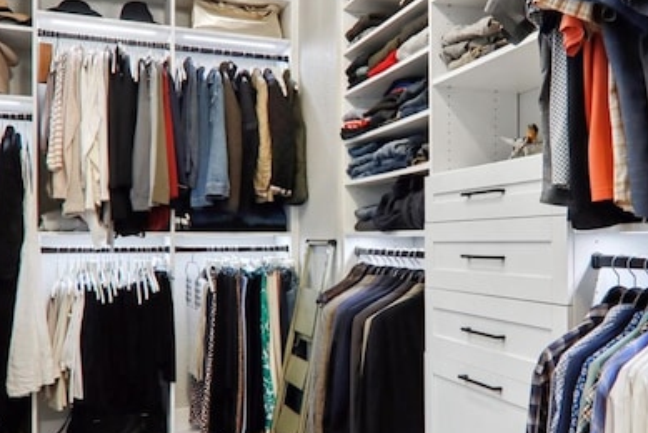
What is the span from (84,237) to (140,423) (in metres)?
0.95

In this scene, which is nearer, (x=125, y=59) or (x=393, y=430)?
(x=393, y=430)

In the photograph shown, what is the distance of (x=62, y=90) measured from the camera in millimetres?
3240

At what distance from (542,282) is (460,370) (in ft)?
1.59

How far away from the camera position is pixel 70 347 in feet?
10.6

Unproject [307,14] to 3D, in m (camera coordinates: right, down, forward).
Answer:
(-0.08, -1.03, 3.64)

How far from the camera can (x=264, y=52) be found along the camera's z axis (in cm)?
390

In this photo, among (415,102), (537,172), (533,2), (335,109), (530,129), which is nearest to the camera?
(533,2)

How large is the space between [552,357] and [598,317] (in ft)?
0.46

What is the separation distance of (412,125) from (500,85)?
42cm

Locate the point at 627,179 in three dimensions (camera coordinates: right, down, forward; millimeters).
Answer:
(541, -68, 1204)

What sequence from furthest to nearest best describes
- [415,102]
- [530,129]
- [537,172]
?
[415,102] → [530,129] → [537,172]

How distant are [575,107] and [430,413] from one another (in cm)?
120

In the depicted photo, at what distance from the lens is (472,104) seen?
2341mm

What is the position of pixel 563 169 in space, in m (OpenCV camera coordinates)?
(0.48, -0.10, 1.36)

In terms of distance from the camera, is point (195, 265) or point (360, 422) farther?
point (195, 265)

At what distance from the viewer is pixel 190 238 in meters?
3.68

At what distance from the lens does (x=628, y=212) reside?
1.35 meters

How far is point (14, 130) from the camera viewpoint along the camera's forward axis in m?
3.28

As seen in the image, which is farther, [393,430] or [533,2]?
[393,430]

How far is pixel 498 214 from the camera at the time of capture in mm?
1819

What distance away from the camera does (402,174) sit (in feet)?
8.46

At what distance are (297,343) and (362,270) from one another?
522mm
